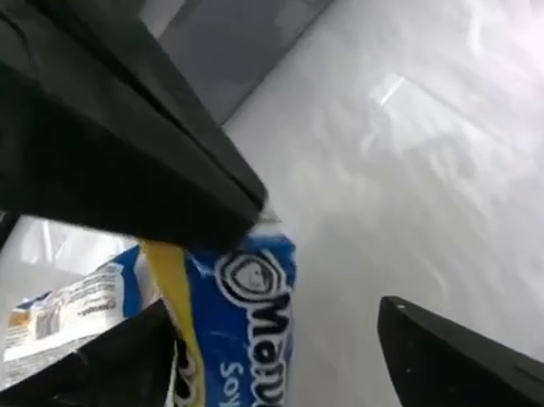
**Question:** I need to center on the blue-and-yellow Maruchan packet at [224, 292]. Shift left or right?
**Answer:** left

